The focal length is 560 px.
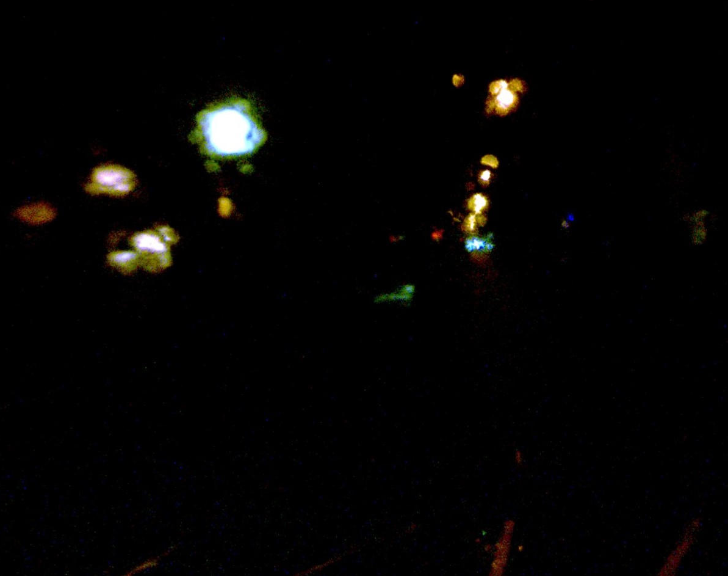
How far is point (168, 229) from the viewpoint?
35.8 ft

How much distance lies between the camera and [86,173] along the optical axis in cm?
1029

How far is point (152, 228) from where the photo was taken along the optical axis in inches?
424

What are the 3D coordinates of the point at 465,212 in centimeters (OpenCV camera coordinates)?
(1058, -784, 5671)

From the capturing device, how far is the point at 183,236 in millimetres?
11240

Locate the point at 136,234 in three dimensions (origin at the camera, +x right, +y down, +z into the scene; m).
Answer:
(-3.64, -0.95, 10.67)

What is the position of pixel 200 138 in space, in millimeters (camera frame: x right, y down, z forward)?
(-2891, -2819, 11296)

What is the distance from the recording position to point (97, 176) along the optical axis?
1019 cm

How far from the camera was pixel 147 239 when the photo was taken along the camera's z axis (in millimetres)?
10757

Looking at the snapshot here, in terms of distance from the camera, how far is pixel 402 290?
13.5 m

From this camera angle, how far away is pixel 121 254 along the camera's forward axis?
8.82 m

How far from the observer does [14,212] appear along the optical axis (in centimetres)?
1030
